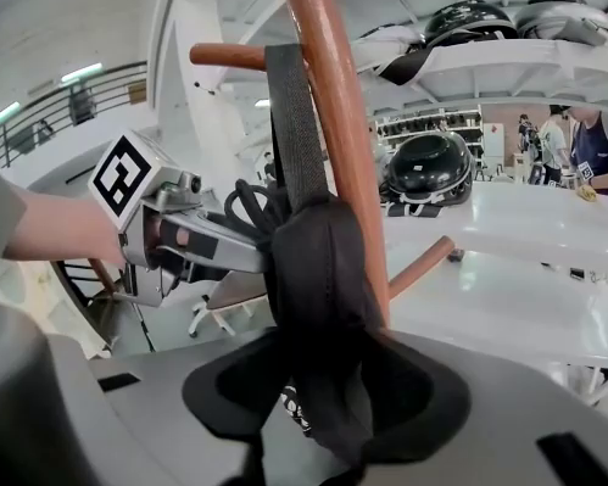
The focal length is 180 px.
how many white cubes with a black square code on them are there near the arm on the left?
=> there's one.
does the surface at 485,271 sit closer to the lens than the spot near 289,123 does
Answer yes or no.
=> No.
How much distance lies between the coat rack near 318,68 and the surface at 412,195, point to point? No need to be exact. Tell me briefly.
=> About 22 inches, straight-line.
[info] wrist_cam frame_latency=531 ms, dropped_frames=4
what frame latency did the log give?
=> the log gave a frame latency of 531 ms.
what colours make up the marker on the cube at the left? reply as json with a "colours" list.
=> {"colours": ["black", "white"]}
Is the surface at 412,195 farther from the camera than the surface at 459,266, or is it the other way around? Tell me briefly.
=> The surface at 459,266, I'd say.
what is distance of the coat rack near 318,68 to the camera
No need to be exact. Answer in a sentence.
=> The camera is 4 inches from the coat rack near 318,68.
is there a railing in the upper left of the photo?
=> yes, there's a railing
